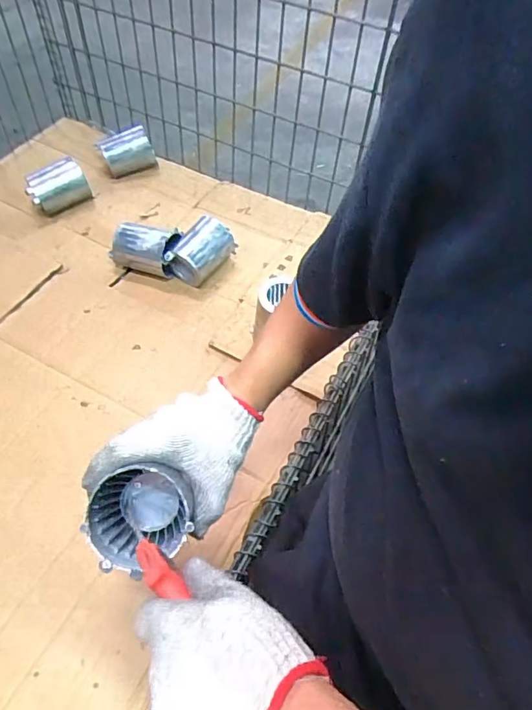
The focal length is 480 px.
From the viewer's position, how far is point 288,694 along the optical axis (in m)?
0.266

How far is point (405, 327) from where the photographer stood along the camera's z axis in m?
0.277

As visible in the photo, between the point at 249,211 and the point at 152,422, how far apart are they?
74.6 cm

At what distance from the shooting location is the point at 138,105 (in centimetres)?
114.3

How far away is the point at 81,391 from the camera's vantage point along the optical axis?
0.789m

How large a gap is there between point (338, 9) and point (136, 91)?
544 millimetres

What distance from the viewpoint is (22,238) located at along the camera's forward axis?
101.3 cm

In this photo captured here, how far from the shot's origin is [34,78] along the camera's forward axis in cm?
117.5

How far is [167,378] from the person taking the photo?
32.28 inches

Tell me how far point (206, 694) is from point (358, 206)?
0.300m

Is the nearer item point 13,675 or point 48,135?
point 13,675

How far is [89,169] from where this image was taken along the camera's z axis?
1.174m

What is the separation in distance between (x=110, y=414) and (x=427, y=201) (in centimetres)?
65.2

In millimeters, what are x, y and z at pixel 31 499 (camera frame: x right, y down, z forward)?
(-336, 207, 681)

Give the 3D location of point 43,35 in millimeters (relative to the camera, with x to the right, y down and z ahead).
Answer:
(-519, -746, 1112)

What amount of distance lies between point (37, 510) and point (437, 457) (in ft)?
2.019

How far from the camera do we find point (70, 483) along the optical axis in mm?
693

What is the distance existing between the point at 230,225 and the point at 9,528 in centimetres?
72.6

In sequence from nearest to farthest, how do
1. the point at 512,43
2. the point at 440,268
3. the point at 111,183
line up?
1. the point at 512,43
2. the point at 440,268
3. the point at 111,183

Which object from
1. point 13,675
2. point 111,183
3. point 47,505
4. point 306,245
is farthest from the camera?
point 111,183

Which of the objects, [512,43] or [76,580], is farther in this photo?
[76,580]

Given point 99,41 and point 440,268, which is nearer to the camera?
point 440,268

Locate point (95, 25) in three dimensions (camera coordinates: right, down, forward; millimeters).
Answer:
(-383, -739, 1069)
